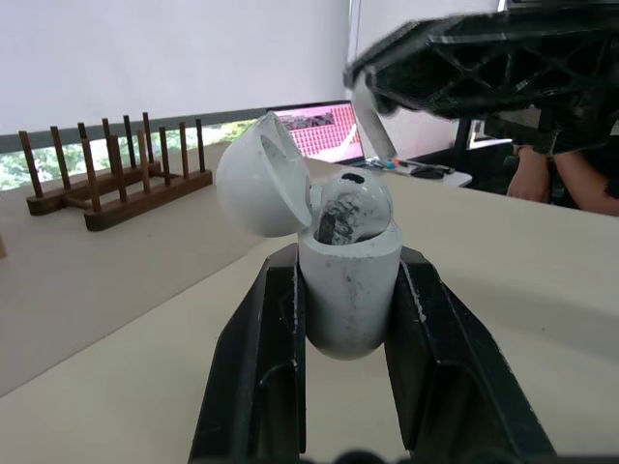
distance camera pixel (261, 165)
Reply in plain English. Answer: 6.4 centimetres, roughly.
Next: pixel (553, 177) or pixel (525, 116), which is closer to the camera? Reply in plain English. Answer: Looks like pixel (525, 116).
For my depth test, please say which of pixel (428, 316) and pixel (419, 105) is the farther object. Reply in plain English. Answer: pixel (419, 105)
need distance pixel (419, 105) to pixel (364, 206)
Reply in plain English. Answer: roughly 5.2 centimetres
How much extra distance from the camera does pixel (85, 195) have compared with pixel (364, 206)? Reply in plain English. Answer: It's 39.1 centimetres farther away.
